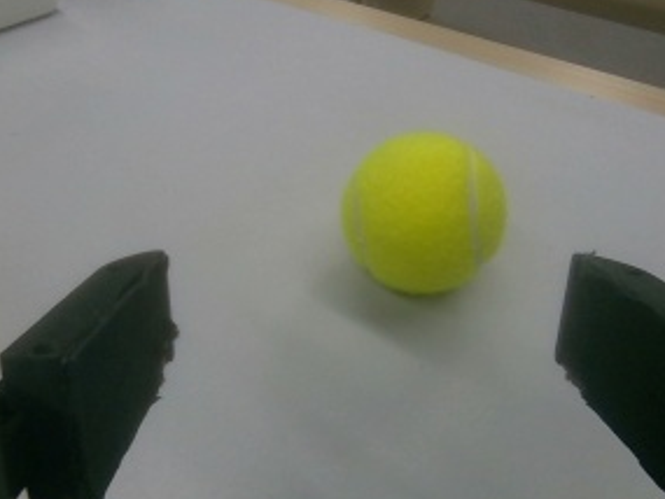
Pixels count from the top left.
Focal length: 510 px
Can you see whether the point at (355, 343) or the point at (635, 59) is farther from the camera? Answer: point at (635, 59)
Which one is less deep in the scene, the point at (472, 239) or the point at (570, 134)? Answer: point at (472, 239)
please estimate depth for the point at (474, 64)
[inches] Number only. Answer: 15.7
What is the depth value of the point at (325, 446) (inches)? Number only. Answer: 7.3
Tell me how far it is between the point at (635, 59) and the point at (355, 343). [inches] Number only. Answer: 93.5
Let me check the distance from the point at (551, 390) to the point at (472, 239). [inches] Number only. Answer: 2.8
